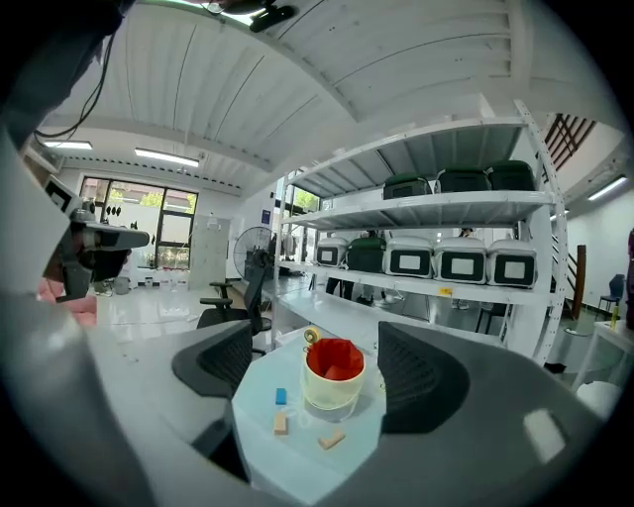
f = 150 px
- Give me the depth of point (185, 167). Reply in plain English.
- In this image, the depth of point (185, 167) is roughly 2.55 meters.
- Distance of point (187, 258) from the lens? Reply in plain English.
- Point (187, 258) sits 3.17 meters from the camera.
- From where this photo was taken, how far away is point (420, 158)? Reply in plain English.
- In camera coordinates, point (420, 158) has a depth of 0.84 meters.
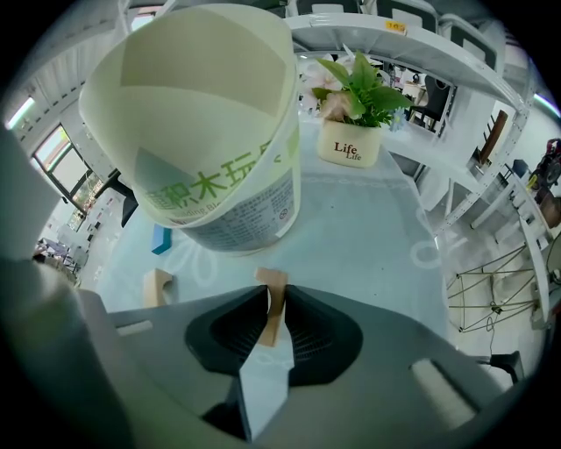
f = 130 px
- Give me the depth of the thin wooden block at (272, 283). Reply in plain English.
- In this image, the depth of the thin wooden block at (272, 283) is roughly 0.11 meters.
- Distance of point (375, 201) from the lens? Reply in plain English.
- Point (375, 201) sits 0.17 meters from the camera.
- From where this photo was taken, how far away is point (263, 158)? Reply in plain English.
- In camera coordinates, point (263, 158) has a depth of 0.07 meters.
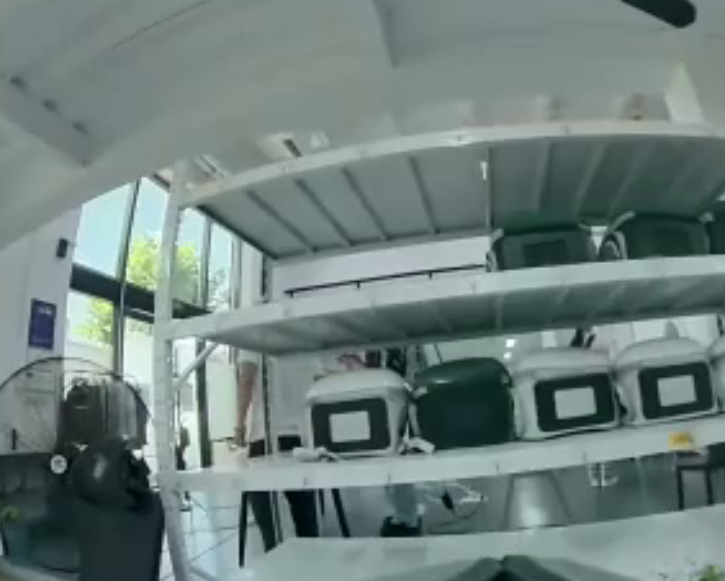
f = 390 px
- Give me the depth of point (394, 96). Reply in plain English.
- In this image, the depth of point (394, 96) is roughly 1.84 meters.
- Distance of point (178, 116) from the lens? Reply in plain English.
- Point (178, 116) sits 2.17 meters from the camera.
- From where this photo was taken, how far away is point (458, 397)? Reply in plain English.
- In camera coordinates, point (458, 397) has a depth of 0.99 meters.
